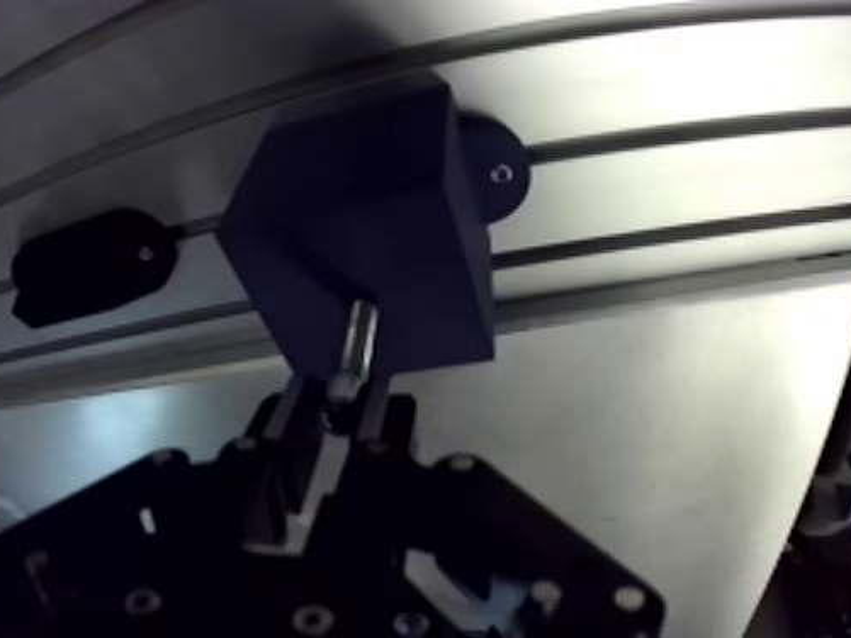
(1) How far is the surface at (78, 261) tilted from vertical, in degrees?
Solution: 59
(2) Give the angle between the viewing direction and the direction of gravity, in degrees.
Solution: 41
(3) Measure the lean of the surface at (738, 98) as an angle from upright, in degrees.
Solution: 90
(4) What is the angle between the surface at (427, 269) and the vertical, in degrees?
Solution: 87
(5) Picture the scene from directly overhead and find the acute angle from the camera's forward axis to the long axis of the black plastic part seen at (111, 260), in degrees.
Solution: 72
